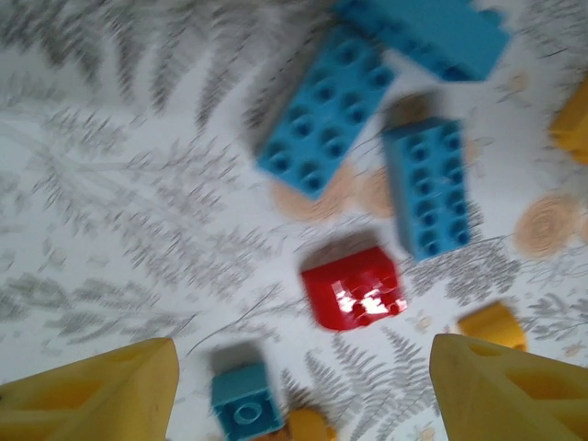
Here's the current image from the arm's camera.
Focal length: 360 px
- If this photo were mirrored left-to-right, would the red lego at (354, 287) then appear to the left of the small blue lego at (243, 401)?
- Yes
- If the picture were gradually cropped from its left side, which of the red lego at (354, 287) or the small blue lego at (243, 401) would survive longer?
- The red lego
